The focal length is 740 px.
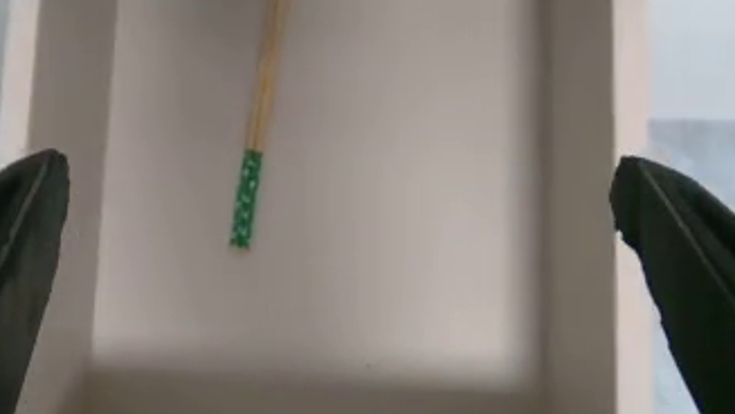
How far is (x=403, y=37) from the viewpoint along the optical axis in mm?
547

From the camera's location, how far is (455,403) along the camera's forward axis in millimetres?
532

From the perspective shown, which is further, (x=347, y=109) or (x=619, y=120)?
(x=347, y=109)

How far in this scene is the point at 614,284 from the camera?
0.403 meters

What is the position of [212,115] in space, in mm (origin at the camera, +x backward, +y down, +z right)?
(-548, -69, -117)

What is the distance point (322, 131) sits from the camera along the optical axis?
1.822 ft

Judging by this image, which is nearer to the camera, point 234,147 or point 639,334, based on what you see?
point 639,334

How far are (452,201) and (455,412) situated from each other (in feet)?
0.494

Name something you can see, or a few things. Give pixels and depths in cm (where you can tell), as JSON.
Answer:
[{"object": "drawer", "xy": [581, 104]}, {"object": "chopsticks", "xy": [264, 93], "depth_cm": 54.7}]

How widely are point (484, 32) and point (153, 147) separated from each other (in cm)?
25.6

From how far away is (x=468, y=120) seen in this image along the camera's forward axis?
21.93 inches

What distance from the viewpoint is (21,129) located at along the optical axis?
40.3 centimetres

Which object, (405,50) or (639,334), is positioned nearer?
(639,334)

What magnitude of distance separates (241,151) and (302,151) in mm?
45

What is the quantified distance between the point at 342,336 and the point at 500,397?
117 millimetres

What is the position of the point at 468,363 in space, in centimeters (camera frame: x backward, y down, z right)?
(-53.9, 11.1, 7.0)

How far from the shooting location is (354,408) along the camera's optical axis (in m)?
0.528

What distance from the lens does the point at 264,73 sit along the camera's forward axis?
0.546 metres
